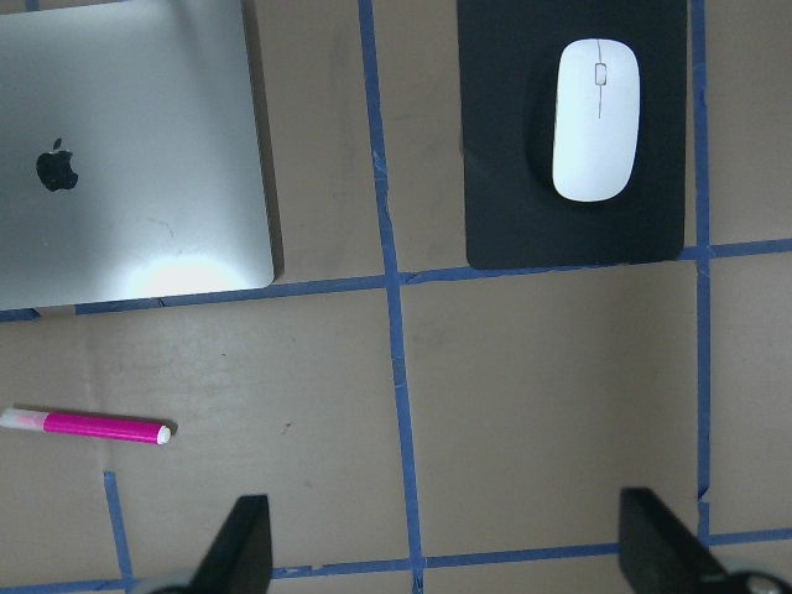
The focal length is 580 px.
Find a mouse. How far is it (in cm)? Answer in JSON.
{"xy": [595, 116], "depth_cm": 40.1}
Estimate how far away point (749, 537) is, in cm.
47.6
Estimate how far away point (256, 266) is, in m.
0.44
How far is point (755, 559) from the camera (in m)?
0.48
